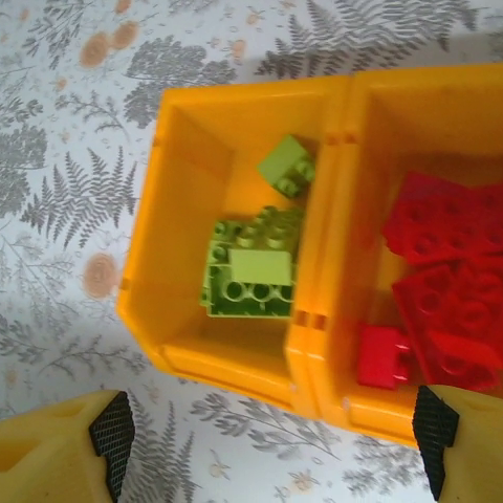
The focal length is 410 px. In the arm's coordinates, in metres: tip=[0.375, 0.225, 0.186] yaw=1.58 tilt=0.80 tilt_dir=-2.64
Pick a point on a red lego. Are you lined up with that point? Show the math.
Red lego: pixel (385, 346)
Spot straight below the gripper: (386, 375)
Error right in the image ≈ 0.001 m
Error up in the image ≈ 0.015 m
Image right, in the arm's axes = (cos(yaw), sin(yaw)) = (cos(1.58), sin(1.58)) = (-0.009, 1.000)
Image up, in the arm's axes = (-sin(yaw), cos(yaw)) = (-1.000, -0.009)
Move = error right × image right + error up × image up = 0.001 × (-0.009, 1.000) + 0.015 × (-1.000, -0.009) = (-0.015, 0.001) m
Goal = tip + move = (0.375, 0.225) + (-0.015, 0.001) = (0.360, 0.226) m
Distance to move = √((-0.015)² + 0.001²) = 0.015 m
Lined up (within 0.02 m)? 0.015 < 0.02, so yes
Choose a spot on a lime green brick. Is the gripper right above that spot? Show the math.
Lime green brick: pixel (287, 168)
Spot straight below the gripper: (386, 375)
Error right in the image ≈ -0.049 m
Error up in the image ≈ 0.126 m
Image right, in the arm's axes = (cos(yaw), sin(yaw)) = (cos(1.58), sin(1.58)) = (-0.009, 1.000)
Image up, in the arm's axes = (-sin(yaw), cos(yaw)) = (-1.000, -0.009)
Move = error right × image right + error up × image up = -0.049 × (-0.009, 1.000) + 0.126 × (-1.000, -0.009) = (-0.126, -0.050) m
Goal = tip + move = (0.375, 0.225) + (-0.126, -0.050) = (0.249, 0.175) m
Distance to move = √((-0.126)² + (-0.050)²) = 0.136 m
Lined up (within 0.02 m)? 0.136 ≥ 0.02, so no
